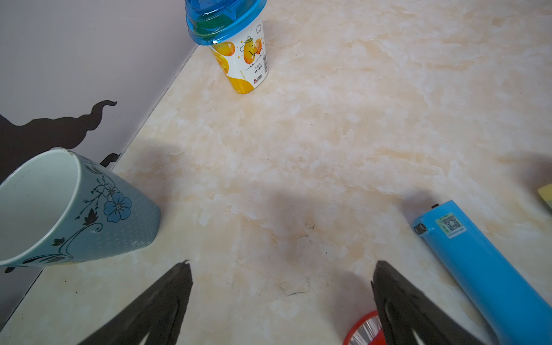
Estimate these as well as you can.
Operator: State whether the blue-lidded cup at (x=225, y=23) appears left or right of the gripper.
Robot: left
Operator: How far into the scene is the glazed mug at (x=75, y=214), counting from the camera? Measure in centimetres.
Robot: 13.7
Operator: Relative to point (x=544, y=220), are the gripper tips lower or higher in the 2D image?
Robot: lower
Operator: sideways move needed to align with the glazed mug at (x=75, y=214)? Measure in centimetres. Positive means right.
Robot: -14.4
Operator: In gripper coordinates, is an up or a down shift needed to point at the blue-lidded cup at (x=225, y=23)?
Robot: up
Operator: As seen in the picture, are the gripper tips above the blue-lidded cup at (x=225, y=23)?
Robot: no
